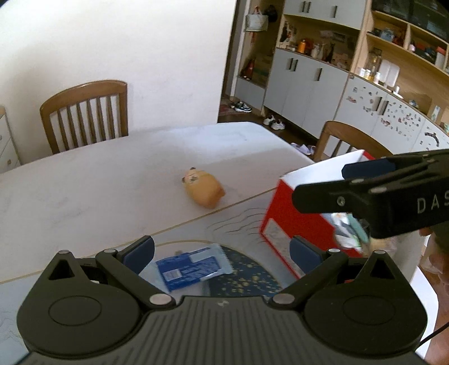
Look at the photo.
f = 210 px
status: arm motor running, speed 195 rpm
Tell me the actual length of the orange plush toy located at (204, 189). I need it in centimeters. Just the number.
7.2
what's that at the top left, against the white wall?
a wooden chair
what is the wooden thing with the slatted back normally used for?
it's a chair, used for sitting on.
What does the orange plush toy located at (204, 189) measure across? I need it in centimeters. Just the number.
5.0
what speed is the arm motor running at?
195 rpm
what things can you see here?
a table, wooden chairs, a small orange-tan item, a blue-and-white packet, a red-and-white box, cabinets, shelves and black gripper parts
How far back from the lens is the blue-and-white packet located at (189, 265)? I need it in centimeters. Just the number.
24.8
